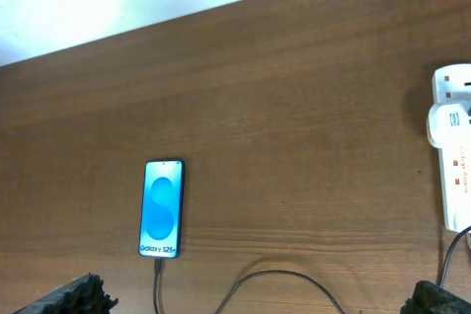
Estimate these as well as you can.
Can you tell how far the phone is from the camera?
0.519 metres
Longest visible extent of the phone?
0.155 metres
